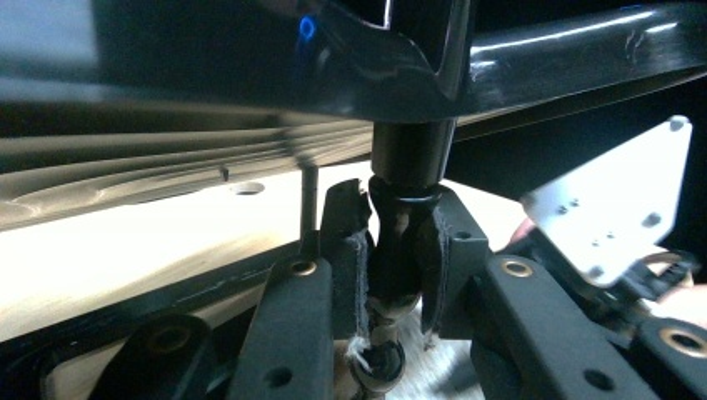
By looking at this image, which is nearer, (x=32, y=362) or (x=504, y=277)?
(x=504, y=277)

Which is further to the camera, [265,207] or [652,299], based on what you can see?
[265,207]

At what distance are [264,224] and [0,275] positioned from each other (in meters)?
0.238

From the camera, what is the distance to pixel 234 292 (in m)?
0.322

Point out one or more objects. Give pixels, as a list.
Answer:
- black stem [412,159]

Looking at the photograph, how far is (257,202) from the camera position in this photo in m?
0.479

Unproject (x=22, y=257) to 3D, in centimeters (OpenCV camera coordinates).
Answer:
(-31.4, 5.4, 34.1)

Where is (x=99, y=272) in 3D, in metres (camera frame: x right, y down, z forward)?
(-0.235, 0.066, 0.331)

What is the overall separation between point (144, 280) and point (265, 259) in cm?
10.9

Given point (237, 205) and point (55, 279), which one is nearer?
point (55, 279)

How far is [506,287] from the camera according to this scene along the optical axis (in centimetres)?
6.6

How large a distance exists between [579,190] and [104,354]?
0.318 m

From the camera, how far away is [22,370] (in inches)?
9.40

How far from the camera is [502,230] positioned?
0.464 meters

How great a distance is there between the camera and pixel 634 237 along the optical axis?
15.4cm

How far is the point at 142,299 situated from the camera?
30.0 cm

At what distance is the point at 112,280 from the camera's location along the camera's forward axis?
32.4 centimetres

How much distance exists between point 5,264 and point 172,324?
396mm
